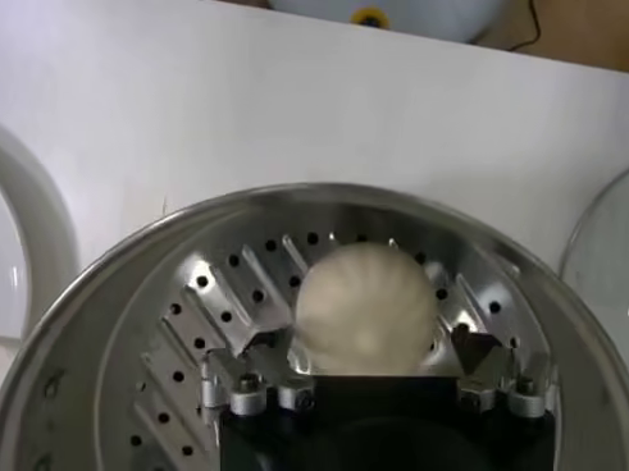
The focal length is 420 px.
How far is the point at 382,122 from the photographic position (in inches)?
14.86

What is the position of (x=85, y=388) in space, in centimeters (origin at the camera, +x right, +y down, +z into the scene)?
(-12.6, 8.4, 24.2)

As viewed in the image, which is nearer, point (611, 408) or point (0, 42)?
point (611, 408)

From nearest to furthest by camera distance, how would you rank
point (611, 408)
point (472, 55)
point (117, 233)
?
point (611, 408)
point (472, 55)
point (117, 233)

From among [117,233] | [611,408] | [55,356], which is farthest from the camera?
[117,233]

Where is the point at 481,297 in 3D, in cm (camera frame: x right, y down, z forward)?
(9.8, 3.7, 23.9)

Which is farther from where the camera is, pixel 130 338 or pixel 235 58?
pixel 235 58

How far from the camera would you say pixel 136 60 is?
387mm

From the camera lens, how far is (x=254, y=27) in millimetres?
378

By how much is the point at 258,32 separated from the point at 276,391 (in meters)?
0.329

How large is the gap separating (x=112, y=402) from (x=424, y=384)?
19.4cm

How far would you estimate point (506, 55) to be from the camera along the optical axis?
365 millimetres

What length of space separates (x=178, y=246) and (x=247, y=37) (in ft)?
0.750

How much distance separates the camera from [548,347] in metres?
0.232

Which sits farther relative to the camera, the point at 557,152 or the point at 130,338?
the point at 557,152

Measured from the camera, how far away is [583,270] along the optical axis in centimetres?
36.9

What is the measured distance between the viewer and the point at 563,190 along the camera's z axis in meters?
0.370

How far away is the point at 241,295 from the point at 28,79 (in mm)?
309

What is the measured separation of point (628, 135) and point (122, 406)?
18.14 inches

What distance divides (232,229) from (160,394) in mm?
111

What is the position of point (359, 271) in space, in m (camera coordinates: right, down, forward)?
(0.023, 0.018, 0.207)

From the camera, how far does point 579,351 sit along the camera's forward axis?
18.9cm

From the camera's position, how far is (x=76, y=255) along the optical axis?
0.410m
